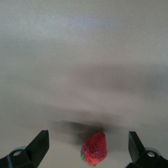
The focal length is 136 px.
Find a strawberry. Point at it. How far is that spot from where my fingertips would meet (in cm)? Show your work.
Where the fingertips would meet: at (89, 133), depth ~ 16.4 cm
Strawberry: at (95, 153), depth ~ 15.3 cm
Ahead = object depth - fingertip depth = 15.3 - 16.4 = -1.1 cm
Right of the fingertips ~ 0.6 cm
Down from the fingertips ~ 1.8 cm
Total distance = sqrt(ahead**2 + right**2 + down**2) = sqrt((-1.1)**2 + 0.6**2 + 1.8**2) = 2.2 cm
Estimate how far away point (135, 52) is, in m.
0.147
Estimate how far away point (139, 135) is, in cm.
17.2
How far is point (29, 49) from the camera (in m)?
0.155
